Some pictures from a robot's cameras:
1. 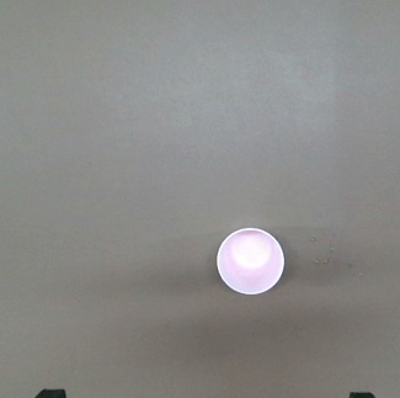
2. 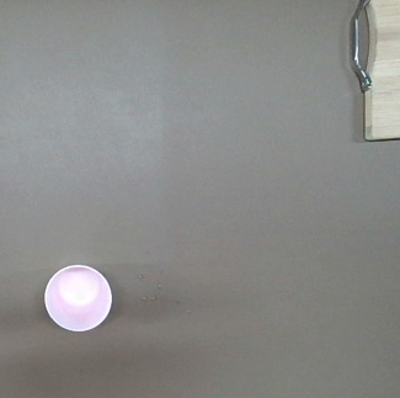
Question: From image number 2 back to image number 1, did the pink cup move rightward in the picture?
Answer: Yes

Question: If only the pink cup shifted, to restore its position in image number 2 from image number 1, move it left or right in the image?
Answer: Left

